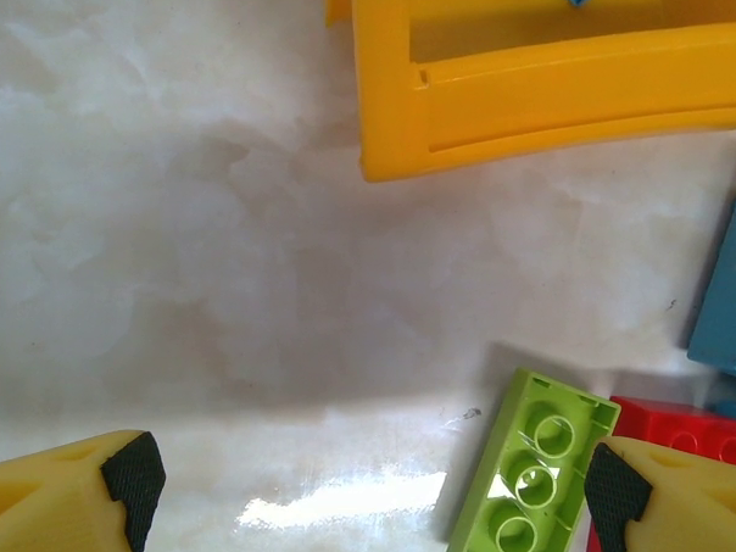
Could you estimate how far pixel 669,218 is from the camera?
15.9 centimeters
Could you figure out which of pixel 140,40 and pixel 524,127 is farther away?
pixel 140,40
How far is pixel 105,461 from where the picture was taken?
7.6 centimeters
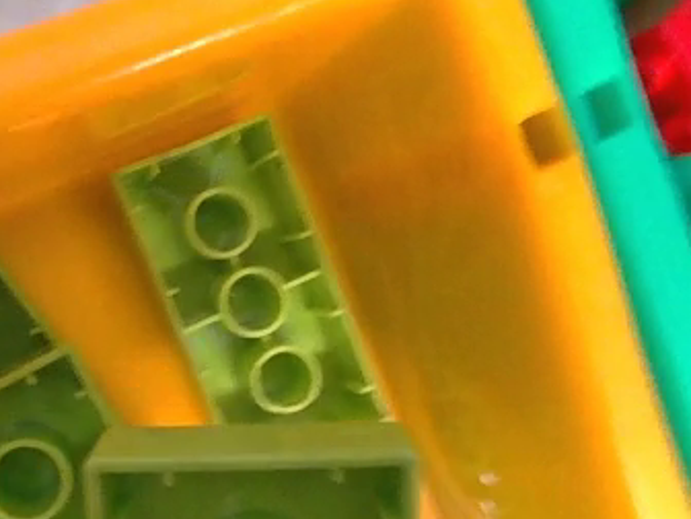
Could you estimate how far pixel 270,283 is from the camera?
15.1 centimeters
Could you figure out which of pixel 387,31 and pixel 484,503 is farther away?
pixel 484,503
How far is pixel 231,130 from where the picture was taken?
14.7 centimeters
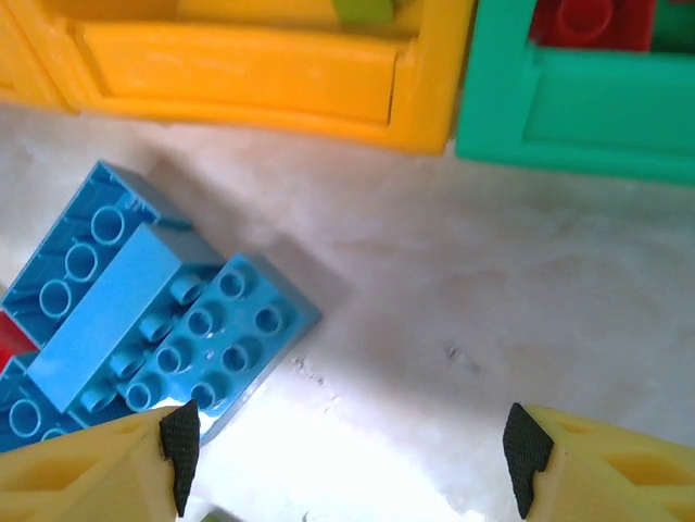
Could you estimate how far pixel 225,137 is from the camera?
15.9 centimeters
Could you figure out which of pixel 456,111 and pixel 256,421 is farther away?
pixel 256,421
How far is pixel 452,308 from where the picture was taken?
14.1 centimeters
